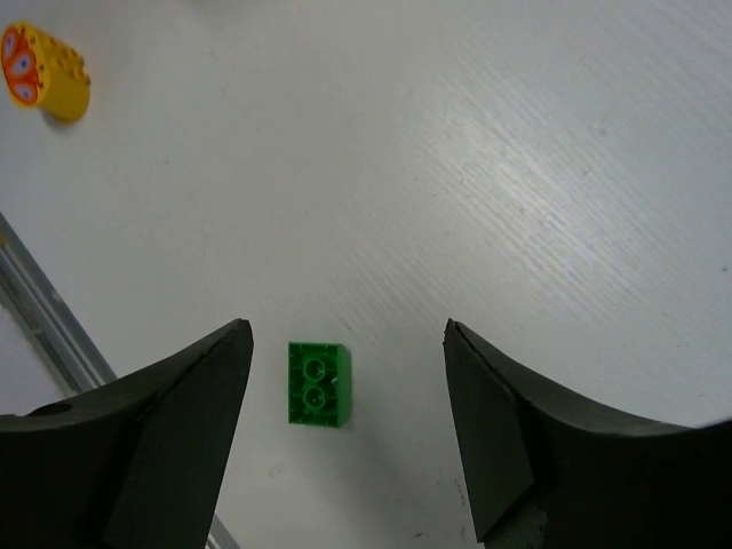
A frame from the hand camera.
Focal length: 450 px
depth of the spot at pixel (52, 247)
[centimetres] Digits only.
34
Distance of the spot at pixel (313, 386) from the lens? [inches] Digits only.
10
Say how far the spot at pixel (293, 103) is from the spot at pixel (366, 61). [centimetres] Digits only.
5
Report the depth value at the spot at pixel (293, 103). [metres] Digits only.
0.28
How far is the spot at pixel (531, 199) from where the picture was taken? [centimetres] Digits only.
24
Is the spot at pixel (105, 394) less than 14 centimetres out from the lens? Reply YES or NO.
YES
